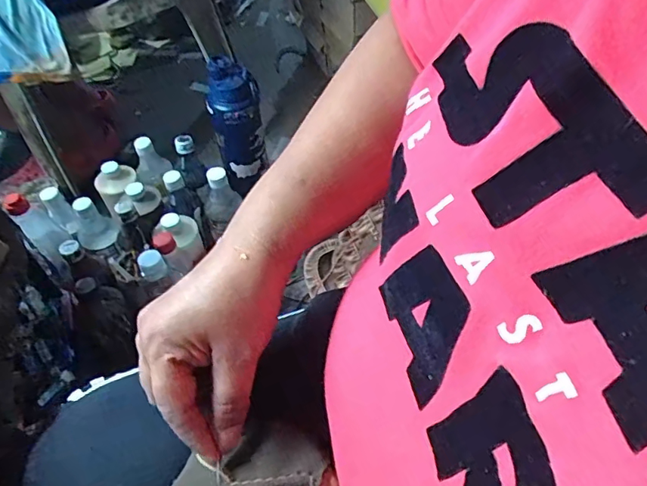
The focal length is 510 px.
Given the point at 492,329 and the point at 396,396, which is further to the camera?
the point at 396,396

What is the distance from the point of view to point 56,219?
0.829m

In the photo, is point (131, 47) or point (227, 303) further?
point (131, 47)

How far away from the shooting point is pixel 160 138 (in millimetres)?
1268

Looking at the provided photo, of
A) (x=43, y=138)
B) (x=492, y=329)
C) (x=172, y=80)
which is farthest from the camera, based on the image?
(x=172, y=80)

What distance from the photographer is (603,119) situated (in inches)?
6.07

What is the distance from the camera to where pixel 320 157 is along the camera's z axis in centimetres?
30.9

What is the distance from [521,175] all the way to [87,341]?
78.2cm

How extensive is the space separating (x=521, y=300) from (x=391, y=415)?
84 mm

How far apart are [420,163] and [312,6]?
1163 mm

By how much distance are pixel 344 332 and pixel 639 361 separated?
0.168m

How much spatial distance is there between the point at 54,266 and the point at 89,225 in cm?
8.9

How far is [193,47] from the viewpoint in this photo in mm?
1511

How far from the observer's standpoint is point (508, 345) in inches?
6.30

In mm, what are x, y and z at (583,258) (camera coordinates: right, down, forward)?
(77, 5, 150)

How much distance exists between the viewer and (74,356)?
770 mm

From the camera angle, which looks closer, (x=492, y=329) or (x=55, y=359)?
(x=492, y=329)

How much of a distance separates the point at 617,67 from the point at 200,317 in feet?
0.711

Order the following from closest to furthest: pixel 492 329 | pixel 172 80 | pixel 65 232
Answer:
pixel 492 329 < pixel 65 232 < pixel 172 80

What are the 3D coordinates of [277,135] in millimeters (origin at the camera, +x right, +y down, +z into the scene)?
(-110, -256, 1203)

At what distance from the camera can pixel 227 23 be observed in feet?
4.815

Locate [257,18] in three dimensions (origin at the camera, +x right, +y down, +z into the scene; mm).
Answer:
(-205, -696, 1574)

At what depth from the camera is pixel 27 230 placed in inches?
31.86
